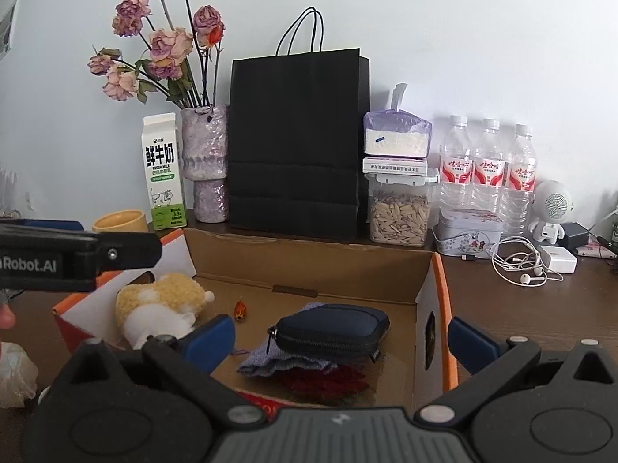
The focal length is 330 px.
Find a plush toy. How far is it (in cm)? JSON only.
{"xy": [158, 306], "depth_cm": 26.4}
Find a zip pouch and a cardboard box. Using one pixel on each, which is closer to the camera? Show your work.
Zip pouch: at (330, 333), depth: about 20.9 cm
Cardboard box: at (315, 271), depth: about 38.5 cm
Depths: 20.9 < 38.5
Answer: zip pouch
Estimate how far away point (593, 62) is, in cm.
43.8
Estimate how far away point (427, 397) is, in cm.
20.2
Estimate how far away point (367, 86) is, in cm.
52.0
